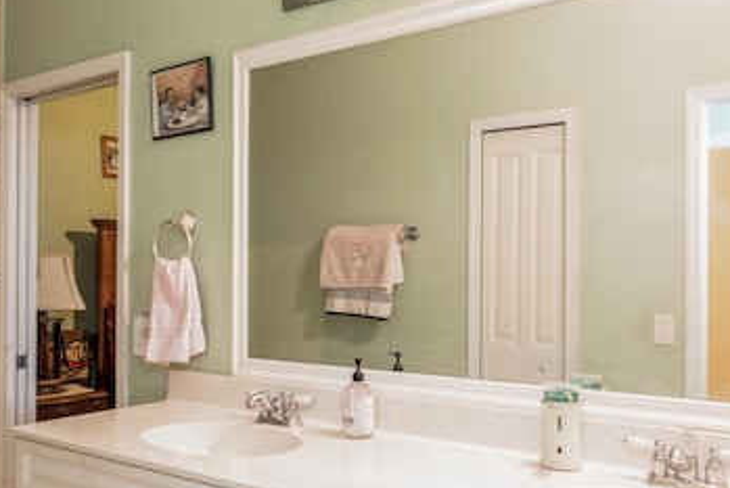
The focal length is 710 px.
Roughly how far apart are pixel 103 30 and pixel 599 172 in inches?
69.3

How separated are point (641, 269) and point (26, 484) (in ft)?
4.99

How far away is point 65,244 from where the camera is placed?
367cm

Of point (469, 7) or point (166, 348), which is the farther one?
point (166, 348)

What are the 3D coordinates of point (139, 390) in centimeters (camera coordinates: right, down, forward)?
(-73, 47, 226)

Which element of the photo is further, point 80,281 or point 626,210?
point 80,281

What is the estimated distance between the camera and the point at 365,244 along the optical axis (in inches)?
71.7

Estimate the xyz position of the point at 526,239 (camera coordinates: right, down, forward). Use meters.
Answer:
(0.36, -0.01, 1.56)

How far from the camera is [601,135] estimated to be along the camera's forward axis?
1476 mm

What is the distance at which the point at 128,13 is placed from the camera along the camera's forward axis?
236 centimetres

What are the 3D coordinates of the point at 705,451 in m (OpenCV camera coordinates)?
(0.63, 0.38, 1.28)

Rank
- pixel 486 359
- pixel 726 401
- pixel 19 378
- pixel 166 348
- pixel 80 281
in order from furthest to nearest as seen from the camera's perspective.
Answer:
pixel 80 281, pixel 19 378, pixel 166 348, pixel 486 359, pixel 726 401

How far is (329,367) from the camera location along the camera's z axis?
72.8 inches

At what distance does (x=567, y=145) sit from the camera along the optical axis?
1518 mm

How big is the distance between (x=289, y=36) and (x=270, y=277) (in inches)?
26.1

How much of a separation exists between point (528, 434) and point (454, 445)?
174mm

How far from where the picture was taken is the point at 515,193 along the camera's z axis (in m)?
1.58

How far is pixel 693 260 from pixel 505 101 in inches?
21.2

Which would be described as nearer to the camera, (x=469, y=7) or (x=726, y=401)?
(x=726, y=401)

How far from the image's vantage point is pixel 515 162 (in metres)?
1.59

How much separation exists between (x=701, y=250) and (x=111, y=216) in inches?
126

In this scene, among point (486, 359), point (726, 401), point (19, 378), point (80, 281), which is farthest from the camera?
point (80, 281)

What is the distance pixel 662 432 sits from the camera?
134 centimetres
